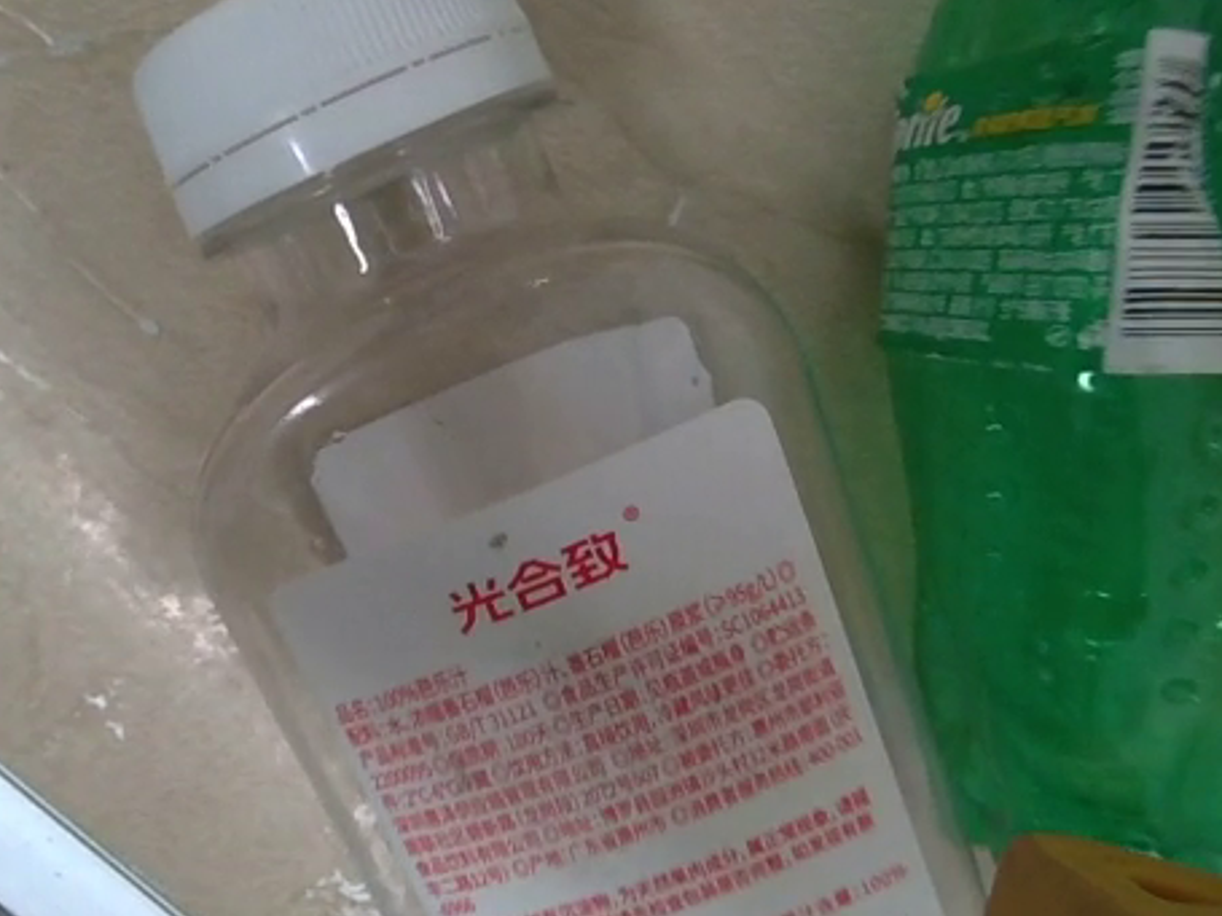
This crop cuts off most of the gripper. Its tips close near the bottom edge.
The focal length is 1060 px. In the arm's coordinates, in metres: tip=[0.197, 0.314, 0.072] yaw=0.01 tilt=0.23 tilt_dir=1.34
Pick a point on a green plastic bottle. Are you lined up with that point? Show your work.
Green plastic bottle: pixel (1121, 398)
Going straight down, the gripper lands at: (469, 799)
Error right in the image: about 0.063 m
Error up in the image: about 0.040 m
Image right, in the arm's axes = (cos(yaw), sin(yaw)) = (cos(0.01), sin(0.01)) = (1.000, 0.010)
Image up, in the arm's axes = (-sin(yaw), cos(yaw)) = (-0.010, 1.000)
Move = error right * image right + error up * image up = 0.063 * (1.000, 0.010) + 0.040 * (-0.010, 1.000) = (0.063, 0.041) m
Goal = tip + move = (0.197, 0.314) + (0.063, 0.041) = (0.260, 0.355) m
Length of the move = sqrt(0.063^2 + 0.041^2) = 0.075 m
Lined up (within 0.02 m)? 0.075 >= 0.02, so no
